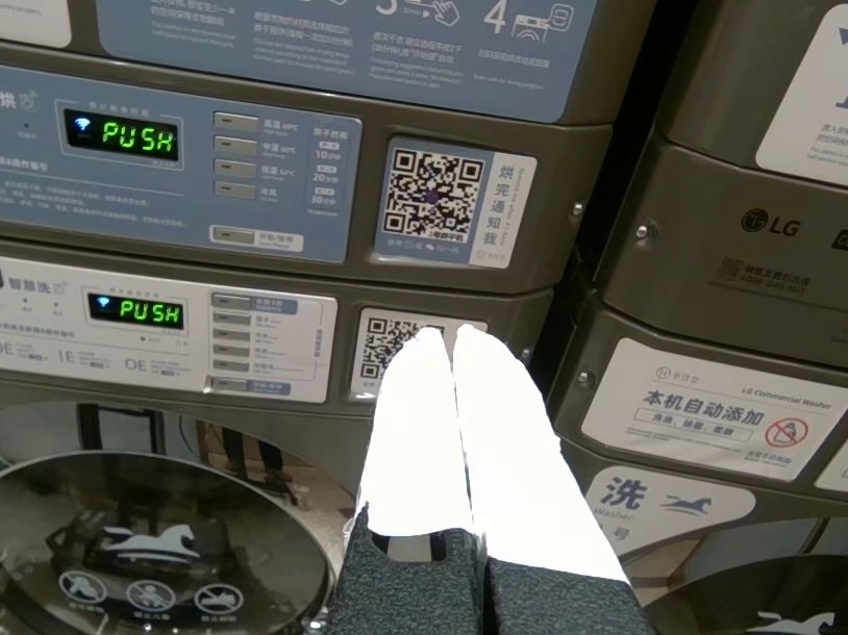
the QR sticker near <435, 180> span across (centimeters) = 6.2
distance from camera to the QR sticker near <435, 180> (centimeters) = 45.8
